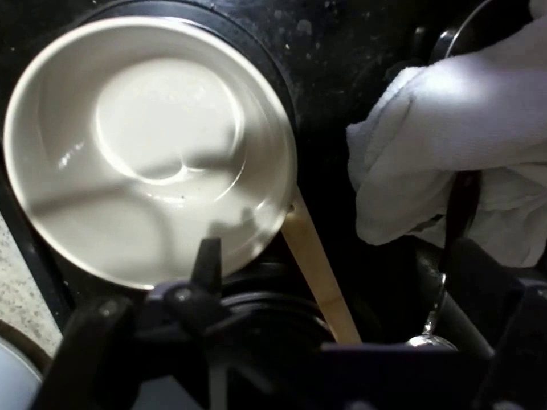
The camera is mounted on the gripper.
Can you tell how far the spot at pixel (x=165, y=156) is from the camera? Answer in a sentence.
The spot at pixel (x=165, y=156) has a depth from the camera of 12.1 inches.
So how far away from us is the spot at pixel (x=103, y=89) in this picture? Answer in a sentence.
The spot at pixel (x=103, y=89) appears at a camera distance of 10.8 inches.
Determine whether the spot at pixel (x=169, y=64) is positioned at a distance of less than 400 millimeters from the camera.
yes
